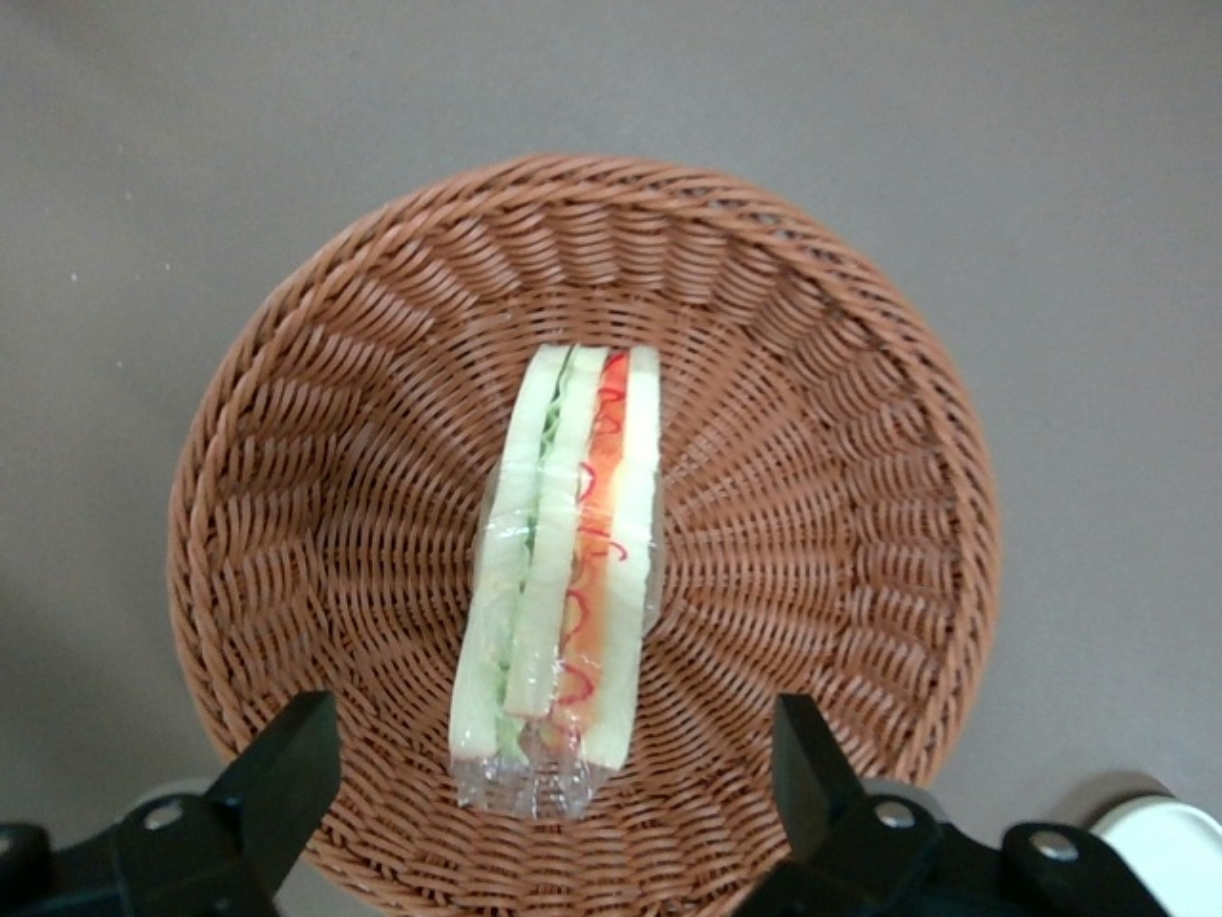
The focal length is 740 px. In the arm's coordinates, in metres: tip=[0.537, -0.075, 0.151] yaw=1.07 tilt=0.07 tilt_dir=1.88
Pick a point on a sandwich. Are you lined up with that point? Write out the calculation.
Sandwich: at (568, 554)
Spot straight below the gripper: (563, 651)
Offset right in the image ≈ 0.001 m
Offset up in the image ≈ 0.021 m
Image right, in the arm's axes = (cos(yaw), sin(yaw)) = (cos(1.07), sin(1.07)) = (0.480, 0.877)
Image up, in the arm's axes = (-sin(yaw), cos(yaw)) = (-0.877, 0.480)
Move = offset right · image right + offset up · image up = 0.001 · (0.480, 0.877) + 0.021 · (-0.877, 0.480) = (-0.018, 0.011) m
New position = tip + move = (0.537, -0.075) + (-0.018, 0.011) = (0.519, -0.064) m
Distance to move = √((-0.018)² + 0.011²) = 0.021 m
Lined up (within 0.02 m)? 0.021 ≥ 0.02, so no
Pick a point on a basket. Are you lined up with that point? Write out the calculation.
Basket: at (821, 383)
Spot straight below the gripper: (563, 651)
Offset right in the image ≈ 0.100 m
Offset up in the image ≈ 0.069 m
Image right, in the arm's axes = (cos(yaw), sin(yaw)) = (cos(1.07), sin(1.07)) = (0.480, 0.877)
Image up, in the arm's axes = (-sin(yaw), cos(yaw)) = (-0.877, 0.480)
Move = offset right · image right + offset up · image up = 0.100 · (0.480, 0.877) + 0.069 · (-0.877, 0.480) = (-0.013, 0.121) m
New position = tip + move = (0.537, -0.075) + (-0.013, 0.121) = (0.524, 0.046) m
Distance to move = √((-0.013)² + 0.121²) = 0.122 m
Lined up (within 0.02 m)? 0.122 ≥ 0.02, so no
